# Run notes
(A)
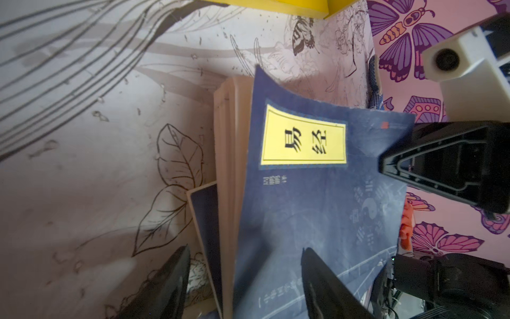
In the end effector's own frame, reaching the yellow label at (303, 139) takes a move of 3.9 cm to the right, 4.5 cm up and 4.6 cm forward.
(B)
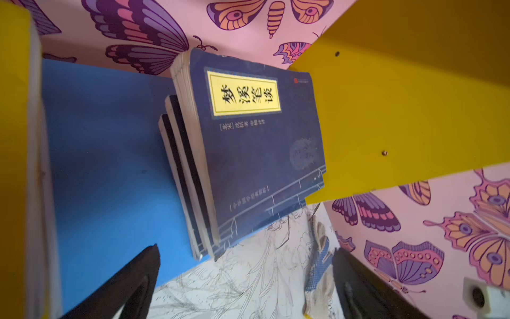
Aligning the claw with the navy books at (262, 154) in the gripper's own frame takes 1.8 cm to the right and 1.3 cm up.
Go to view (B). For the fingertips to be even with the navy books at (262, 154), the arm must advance 9.0 cm.
